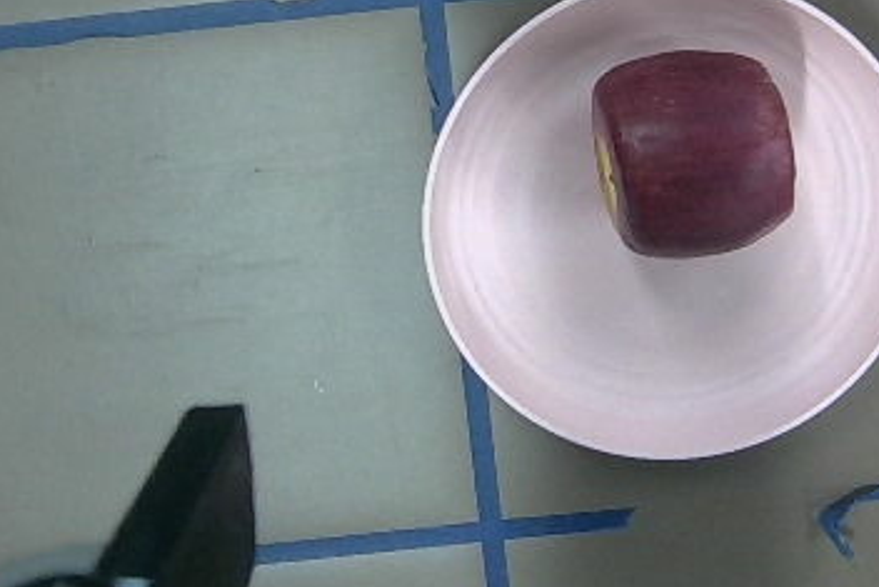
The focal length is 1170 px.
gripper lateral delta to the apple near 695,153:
4 centimetres to the right.
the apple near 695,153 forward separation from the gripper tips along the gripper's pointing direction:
24 centimetres.
